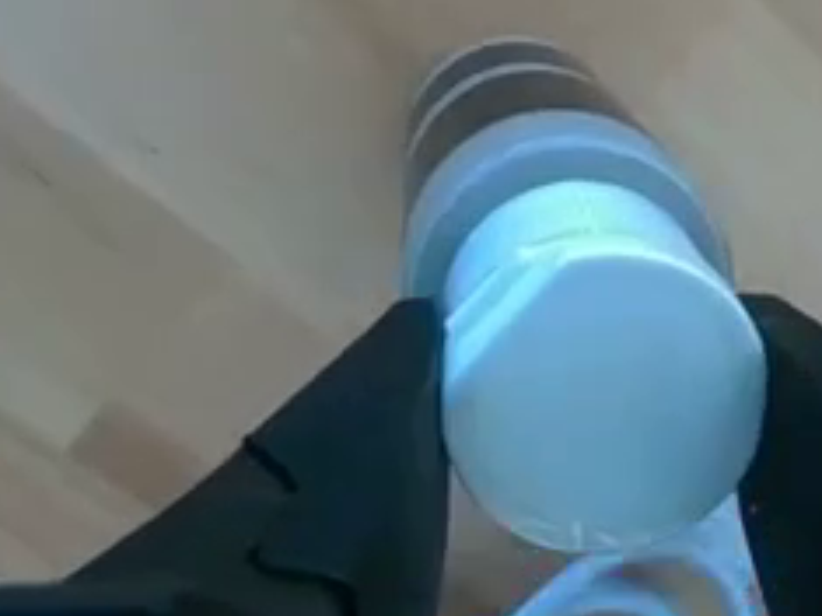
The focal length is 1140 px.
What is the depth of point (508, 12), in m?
0.182
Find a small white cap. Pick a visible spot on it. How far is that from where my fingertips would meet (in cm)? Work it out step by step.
Where the fingertips would meet: pixel (616, 354), depth ≈ 10.9 cm
Small white cap: pixel (606, 362), depth ≈ 9.0 cm
Forward = object depth - fingertip depth = 9.0 - 10.9 = -1.9 cm
Right of the fingertips ≈ -0.3 cm
Down from the fingertips ≈ -0.3 cm
Total distance = sqrt(forward^2 + right^2 + down^2) = sqrt((-1.9)^2 + (-0.3)^2 + (-0.3)^2) = 1.9 cm
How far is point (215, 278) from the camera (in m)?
0.186
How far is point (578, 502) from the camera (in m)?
0.092
